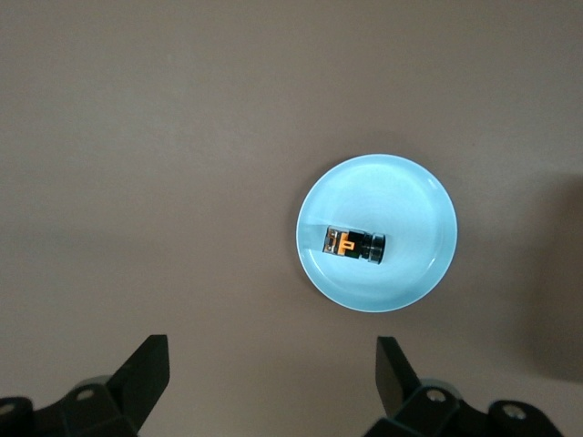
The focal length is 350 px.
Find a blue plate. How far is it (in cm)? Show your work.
Pixel: (385, 195)
Endpoints: (296, 233), (456, 233)
Size in the image = 456 − 296 = 160 px
True size ≈ 18.7 cm
Distance from the camera = focal length × true size / size in the image = 350 × 18.7 / 160 = 40.9 cm
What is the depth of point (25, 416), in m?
0.097
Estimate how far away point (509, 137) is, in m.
0.411
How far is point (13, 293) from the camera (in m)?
0.448
